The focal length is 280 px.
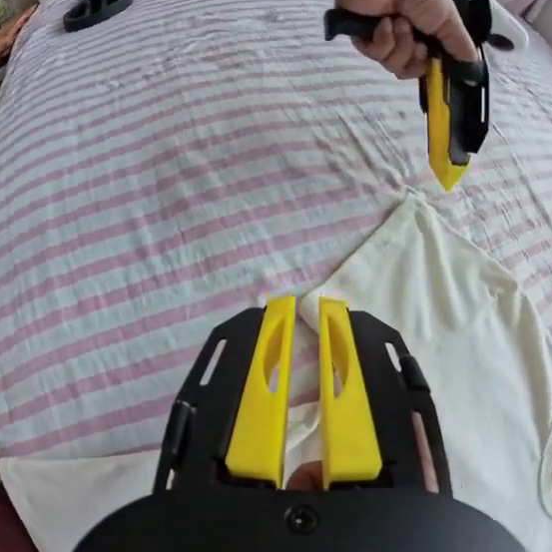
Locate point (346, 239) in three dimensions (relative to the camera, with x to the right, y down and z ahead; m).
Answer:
(0.067, -0.036, 0.260)

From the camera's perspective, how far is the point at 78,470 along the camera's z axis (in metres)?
0.169

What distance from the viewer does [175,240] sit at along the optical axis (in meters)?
0.248

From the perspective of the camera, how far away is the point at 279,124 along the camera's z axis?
299 millimetres

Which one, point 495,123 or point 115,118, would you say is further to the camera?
point 495,123

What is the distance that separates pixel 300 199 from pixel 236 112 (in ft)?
0.465

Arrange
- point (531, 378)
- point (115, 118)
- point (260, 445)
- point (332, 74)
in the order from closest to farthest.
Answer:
point (260, 445) → point (531, 378) → point (115, 118) → point (332, 74)

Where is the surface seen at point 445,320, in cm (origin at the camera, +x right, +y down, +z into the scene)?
(15.9, 4.0, 22.9)

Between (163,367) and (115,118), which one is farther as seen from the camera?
(115,118)

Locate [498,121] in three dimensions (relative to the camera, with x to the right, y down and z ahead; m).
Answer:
(0.377, -0.284, 0.351)

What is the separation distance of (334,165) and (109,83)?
34.7 cm

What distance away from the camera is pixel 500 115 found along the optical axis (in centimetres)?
35.9

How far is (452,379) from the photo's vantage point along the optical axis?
210 mm

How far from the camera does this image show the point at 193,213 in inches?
10.13

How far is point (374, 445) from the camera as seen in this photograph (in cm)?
5.7

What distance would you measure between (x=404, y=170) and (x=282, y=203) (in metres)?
0.156

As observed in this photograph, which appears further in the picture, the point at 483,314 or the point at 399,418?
the point at 483,314

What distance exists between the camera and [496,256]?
0.890ft

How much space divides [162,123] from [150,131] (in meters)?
0.017

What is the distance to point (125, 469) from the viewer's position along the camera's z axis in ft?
0.571

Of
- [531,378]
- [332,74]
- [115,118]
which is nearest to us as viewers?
[531,378]

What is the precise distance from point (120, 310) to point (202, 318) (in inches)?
2.97

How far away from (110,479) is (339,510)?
0.230 metres
